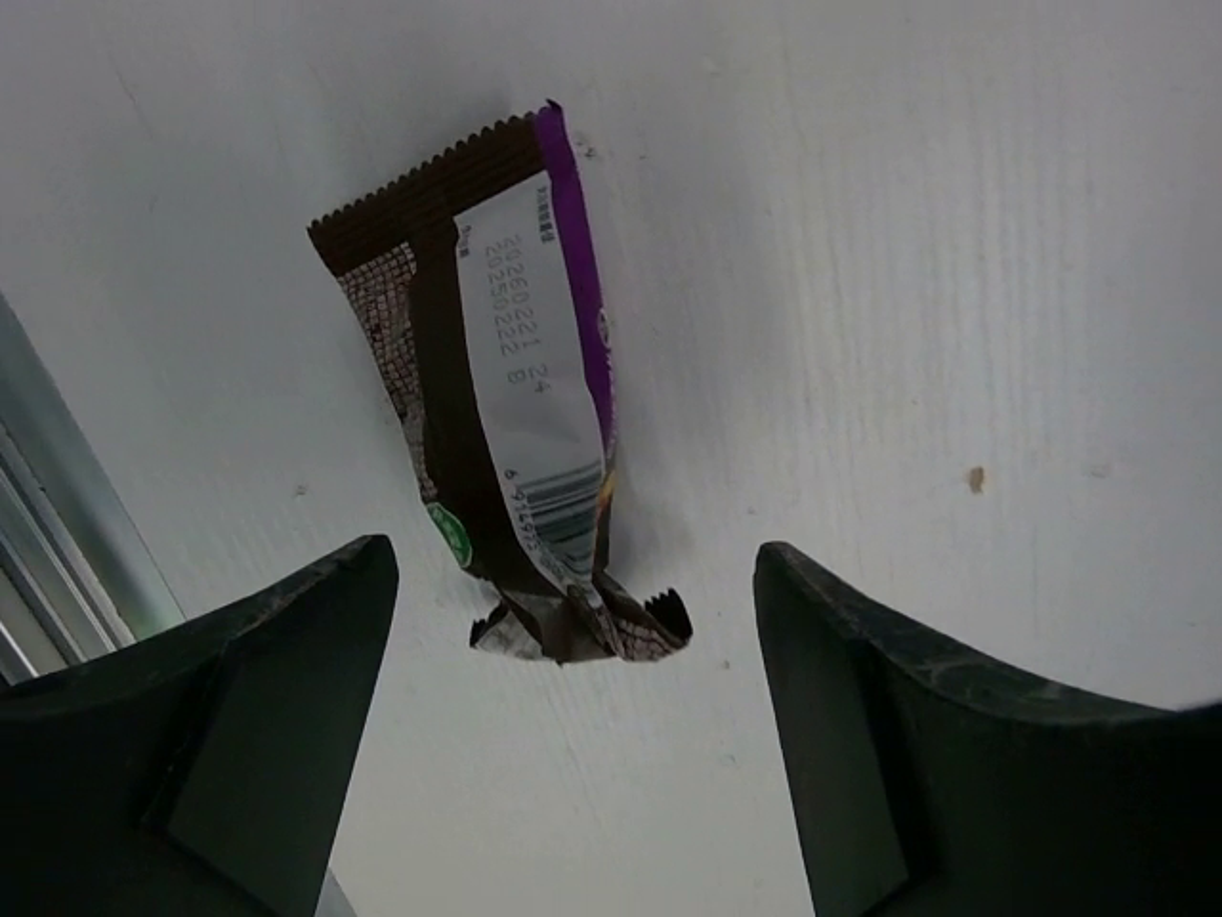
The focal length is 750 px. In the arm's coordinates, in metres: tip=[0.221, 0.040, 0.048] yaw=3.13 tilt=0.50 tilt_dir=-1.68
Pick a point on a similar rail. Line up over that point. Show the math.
Similar rail: at (56, 553)
Where the gripper would land: (569, 550)
Gap right in the image ≈ -0.132 m
Gap up in the image ≈ -0.021 m
Image right, in the arm's axes = (cos(yaw), sin(yaw)) = (cos(3.13), sin(3.13)) = (-1.000, 0.012)
Image up, in the arm's axes = (-sin(yaw), cos(yaw)) = (-0.012, -1.000)
Move = gap right × image right + gap up × image up = -0.132 × (-1.000, 0.012) + (-0.021) × (-0.012, -1.000) = (0.132, 0.019) m
New position = tip + move = (0.221, 0.040) + (0.132, 0.019) = (0.353, 0.059) m
Length of the move = √(0.132² + 0.019²) = 0.133 m
Lined up already (within 0.02 m)? 0.133 ≥ 0.02, so no
